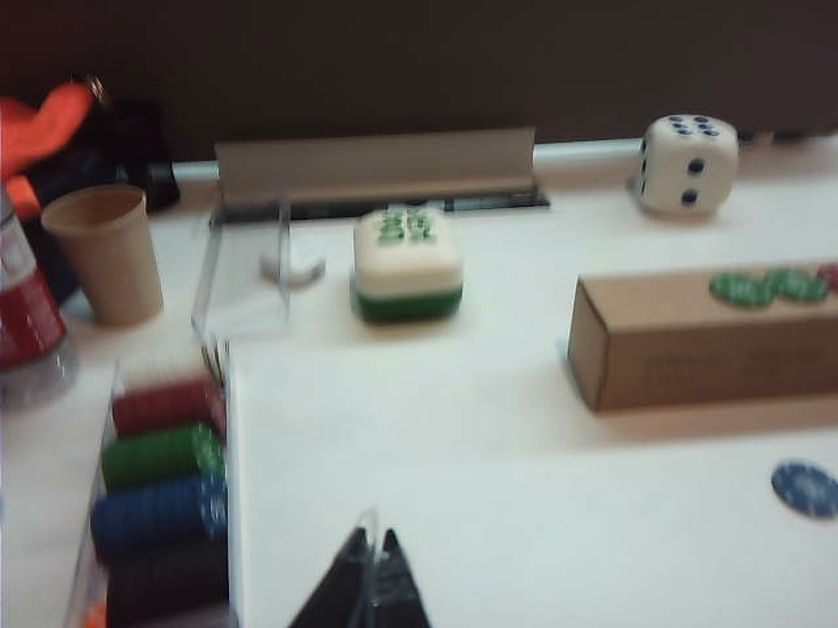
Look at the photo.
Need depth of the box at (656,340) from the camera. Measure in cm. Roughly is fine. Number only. 37
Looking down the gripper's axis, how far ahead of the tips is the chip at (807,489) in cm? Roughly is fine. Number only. 19
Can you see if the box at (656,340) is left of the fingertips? Nope.
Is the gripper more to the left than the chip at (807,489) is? Yep.
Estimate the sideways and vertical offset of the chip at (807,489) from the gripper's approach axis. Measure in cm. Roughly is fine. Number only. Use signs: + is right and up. (23, -18)
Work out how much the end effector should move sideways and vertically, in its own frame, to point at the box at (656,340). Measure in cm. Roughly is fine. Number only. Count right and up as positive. (15, -11)
